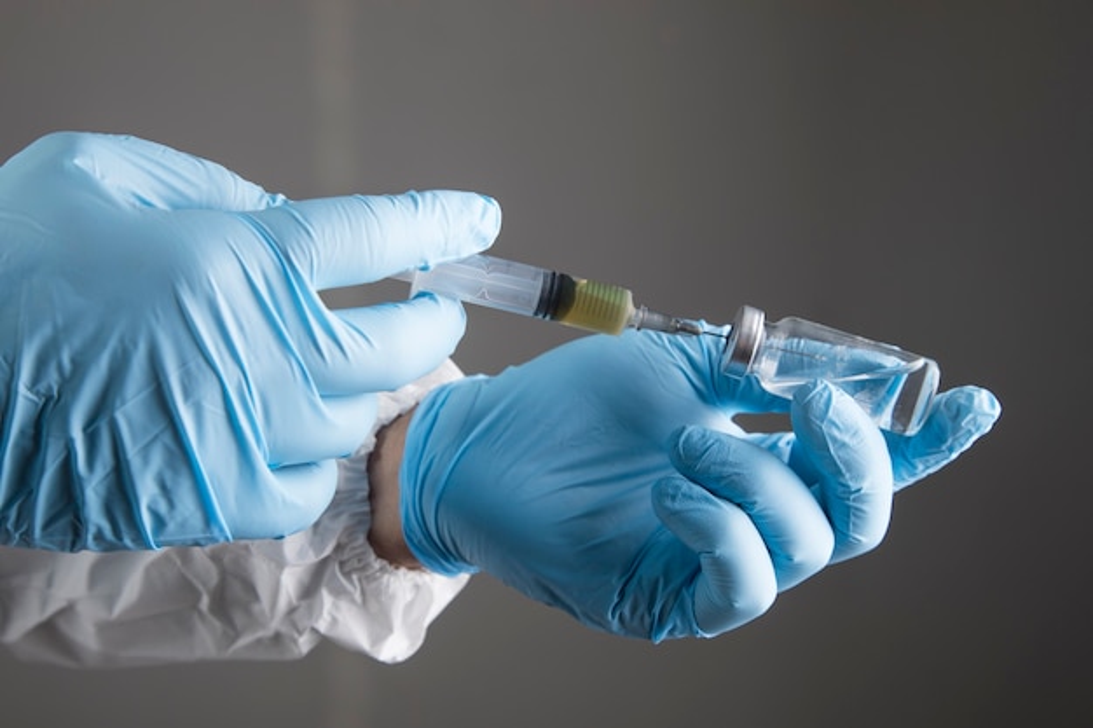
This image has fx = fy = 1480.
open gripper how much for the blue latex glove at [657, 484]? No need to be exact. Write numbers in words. ten centimetres
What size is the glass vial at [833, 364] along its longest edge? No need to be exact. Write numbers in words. six centimetres
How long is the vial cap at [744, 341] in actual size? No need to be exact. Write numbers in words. two centimetres
